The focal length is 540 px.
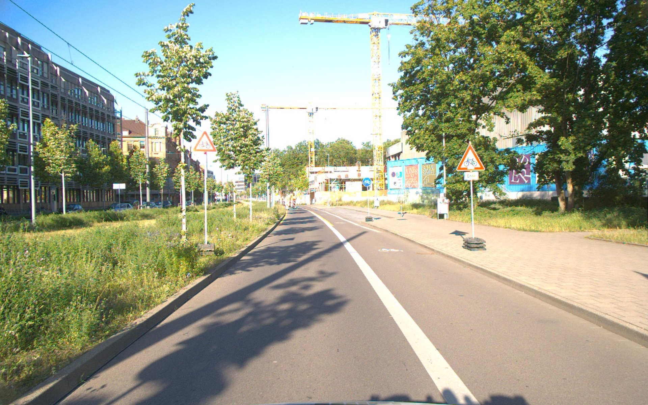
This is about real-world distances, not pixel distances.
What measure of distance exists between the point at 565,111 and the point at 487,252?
16197mm

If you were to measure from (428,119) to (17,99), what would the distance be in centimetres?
5488

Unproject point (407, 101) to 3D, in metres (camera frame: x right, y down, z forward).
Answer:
(5.35, -6.38, 37.49)

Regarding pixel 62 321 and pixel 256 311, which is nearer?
pixel 62 321

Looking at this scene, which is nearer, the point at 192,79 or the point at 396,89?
the point at 192,79

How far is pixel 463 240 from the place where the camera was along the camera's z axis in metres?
18.6

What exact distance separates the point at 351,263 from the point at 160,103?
21.0ft

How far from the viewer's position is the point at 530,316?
7357 mm

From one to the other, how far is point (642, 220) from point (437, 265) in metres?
12.4

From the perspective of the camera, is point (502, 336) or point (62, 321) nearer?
point (62, 321)

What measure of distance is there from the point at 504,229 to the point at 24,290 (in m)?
20.5

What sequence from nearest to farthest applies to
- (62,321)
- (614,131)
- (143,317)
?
(62,321) < (143,317) < (614,131)

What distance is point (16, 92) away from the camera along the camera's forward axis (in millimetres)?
66940

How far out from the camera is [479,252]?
1459 centimetres

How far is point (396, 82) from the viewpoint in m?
39.3

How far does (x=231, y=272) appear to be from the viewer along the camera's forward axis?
1126 centimetres

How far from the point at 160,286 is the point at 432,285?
4771 millimetres

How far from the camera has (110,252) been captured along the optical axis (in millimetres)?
10877

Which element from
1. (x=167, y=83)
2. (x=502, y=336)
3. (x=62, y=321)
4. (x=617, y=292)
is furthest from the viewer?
(x=167, y=83)

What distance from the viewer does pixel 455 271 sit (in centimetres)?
1181

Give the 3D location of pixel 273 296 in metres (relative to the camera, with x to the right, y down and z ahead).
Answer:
(-0.87, 1.45, 8.51)

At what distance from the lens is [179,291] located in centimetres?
827

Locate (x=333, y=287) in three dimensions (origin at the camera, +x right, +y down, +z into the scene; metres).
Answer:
(0.07, 1.48, 9.53)
